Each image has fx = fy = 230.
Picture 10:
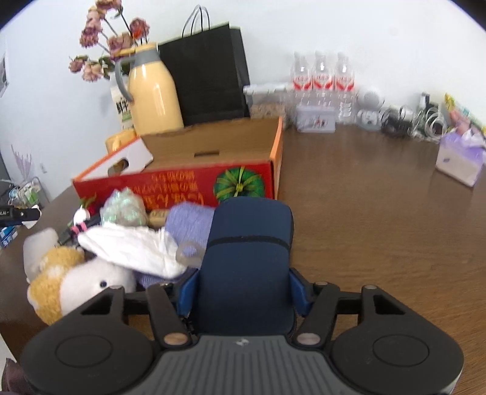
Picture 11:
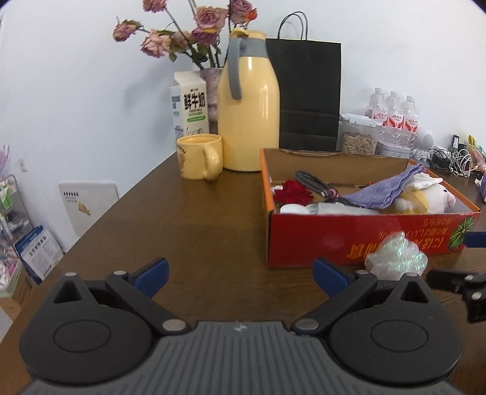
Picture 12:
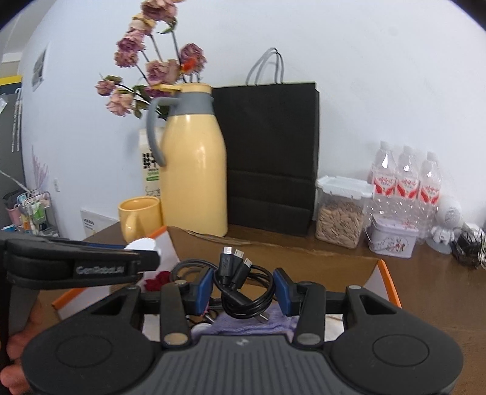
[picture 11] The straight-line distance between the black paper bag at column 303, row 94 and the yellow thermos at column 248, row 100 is 20.2 centimetres.
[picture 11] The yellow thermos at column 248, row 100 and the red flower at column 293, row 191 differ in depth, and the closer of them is the red flower.
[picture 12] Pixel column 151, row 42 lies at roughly 56.7 centimetres from the camera.
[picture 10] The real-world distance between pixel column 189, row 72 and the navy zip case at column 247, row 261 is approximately 64.7 centimetres.
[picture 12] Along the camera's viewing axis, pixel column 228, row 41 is 49.7 centimetres out.
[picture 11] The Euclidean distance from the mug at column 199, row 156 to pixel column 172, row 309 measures 30.9 centimetres.
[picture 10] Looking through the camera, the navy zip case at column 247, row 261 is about 12.3 centimetres away.
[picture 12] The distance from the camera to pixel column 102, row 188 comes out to 92.6 centimetres.
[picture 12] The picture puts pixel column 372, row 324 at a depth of 5.7 centimetres.
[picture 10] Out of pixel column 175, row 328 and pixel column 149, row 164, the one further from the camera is pixel column 149, row 164.
